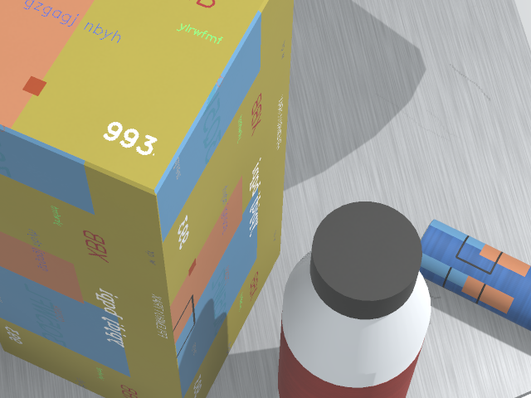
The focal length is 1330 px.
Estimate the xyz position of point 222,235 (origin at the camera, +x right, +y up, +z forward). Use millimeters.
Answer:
(-12, -10, 386)

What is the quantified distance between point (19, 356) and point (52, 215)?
0.142 m

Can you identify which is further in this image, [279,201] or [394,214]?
[279,201]

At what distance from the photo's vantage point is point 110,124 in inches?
12.18

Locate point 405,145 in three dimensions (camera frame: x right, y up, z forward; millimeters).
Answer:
(54, 21, 515)

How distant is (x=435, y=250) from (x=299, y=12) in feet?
0.420

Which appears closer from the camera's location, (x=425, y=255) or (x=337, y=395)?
(x=337, y=395)

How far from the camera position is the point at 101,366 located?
0.434 metres

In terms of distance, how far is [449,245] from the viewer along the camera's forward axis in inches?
18.57

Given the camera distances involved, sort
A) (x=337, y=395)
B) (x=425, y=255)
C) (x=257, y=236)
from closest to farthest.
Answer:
(x=337, y=395) → (x=257, y=236) → (x=425, y=255)

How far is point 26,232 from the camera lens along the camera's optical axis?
36.0cm

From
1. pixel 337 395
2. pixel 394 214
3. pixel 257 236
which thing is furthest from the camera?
pixel 257 236

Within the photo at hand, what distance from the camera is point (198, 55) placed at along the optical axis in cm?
31.9

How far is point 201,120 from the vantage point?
12.32 inches

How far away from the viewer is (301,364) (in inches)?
15.60

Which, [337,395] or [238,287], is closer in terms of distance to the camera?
[337,395]

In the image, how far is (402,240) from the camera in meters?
0.362

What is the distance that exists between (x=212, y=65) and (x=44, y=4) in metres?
0.045

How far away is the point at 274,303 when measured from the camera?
483 millimetres

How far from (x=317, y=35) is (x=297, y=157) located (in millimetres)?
58

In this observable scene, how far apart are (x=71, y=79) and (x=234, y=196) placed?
3.12 inches

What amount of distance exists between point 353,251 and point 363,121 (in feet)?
0.546

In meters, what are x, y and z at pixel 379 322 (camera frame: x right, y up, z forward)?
(0.032, -0.034, 0.369)
